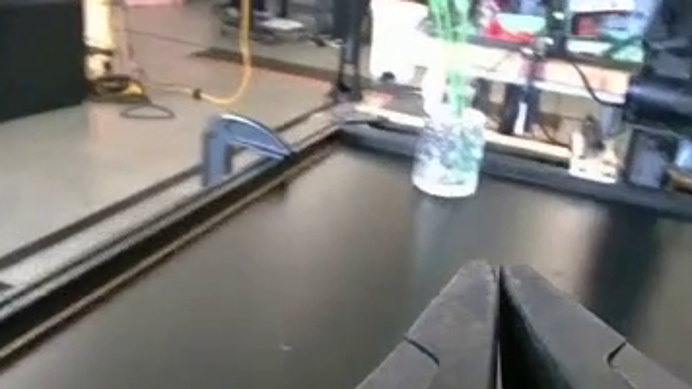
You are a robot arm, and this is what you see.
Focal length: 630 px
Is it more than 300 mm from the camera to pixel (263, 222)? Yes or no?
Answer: Yes
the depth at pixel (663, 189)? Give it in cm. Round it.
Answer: About 65 cm
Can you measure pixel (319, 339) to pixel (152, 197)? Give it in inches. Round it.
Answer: About 96 in
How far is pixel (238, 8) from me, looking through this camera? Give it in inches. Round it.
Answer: About 215 in
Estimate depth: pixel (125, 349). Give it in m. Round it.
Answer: About 0.37 m
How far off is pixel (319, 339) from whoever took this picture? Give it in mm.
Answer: About 393 mm
